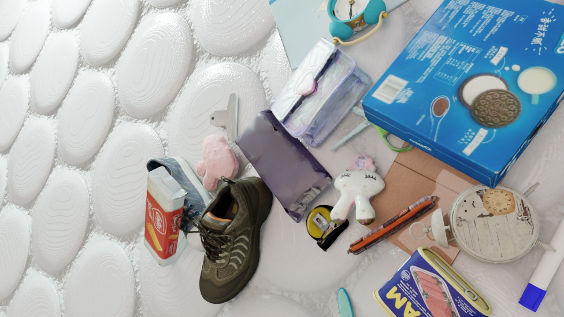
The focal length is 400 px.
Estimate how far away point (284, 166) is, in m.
0.672
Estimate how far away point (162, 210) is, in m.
0.740
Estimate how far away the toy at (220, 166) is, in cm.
79.2
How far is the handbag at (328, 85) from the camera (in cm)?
68.4
